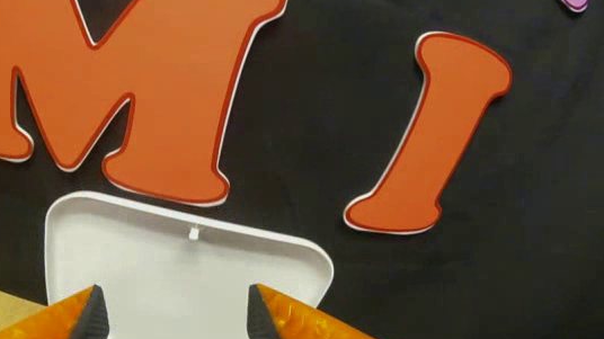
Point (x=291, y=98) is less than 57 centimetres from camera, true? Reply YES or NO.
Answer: YES
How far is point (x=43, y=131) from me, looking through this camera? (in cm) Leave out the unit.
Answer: 29.0
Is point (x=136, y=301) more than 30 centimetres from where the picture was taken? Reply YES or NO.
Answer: NO
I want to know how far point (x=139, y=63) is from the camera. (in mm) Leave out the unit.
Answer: 278
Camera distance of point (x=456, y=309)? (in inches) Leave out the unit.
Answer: 22.9
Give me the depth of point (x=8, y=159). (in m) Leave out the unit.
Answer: 0.300
